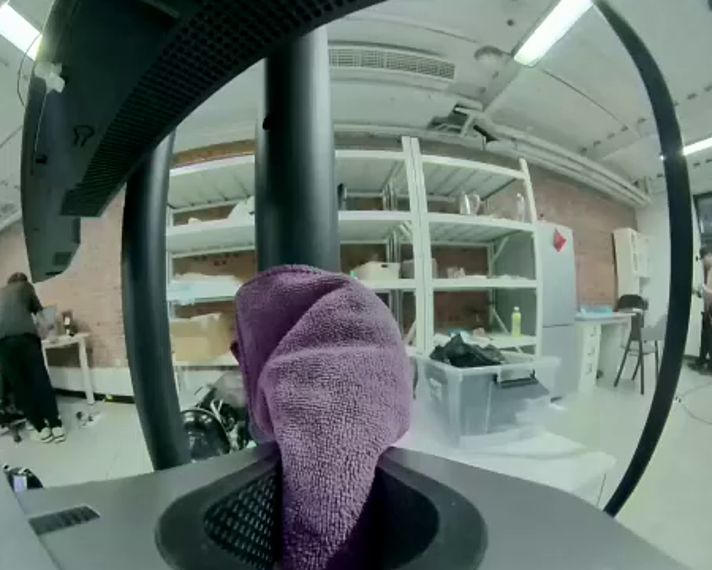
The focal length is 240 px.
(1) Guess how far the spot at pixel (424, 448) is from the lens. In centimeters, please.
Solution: Along the camera's viewing axis, the spot at pixel (424, 448) is 72.1 cm out.
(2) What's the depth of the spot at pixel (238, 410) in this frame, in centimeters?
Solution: From the viewpoint of this photo, the spot at pixel (238, 410) is 125.0 cm away.
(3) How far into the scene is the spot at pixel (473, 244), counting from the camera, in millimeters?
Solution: The spot at pixel (473, 244) has a depth from the camera of 2267 mm.
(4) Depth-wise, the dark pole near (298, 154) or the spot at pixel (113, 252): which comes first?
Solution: For the dark pole near (298, 154) versus the spot at pixel (113, 252), closer to the camera is the dark pole near (298, 154).
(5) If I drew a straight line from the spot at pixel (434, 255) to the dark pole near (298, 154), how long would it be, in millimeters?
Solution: The direct distance between the spot at pixel (434, 255) and the dark pole near (298, 154) works out to 2235 mm.
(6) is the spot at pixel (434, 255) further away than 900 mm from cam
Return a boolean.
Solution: True
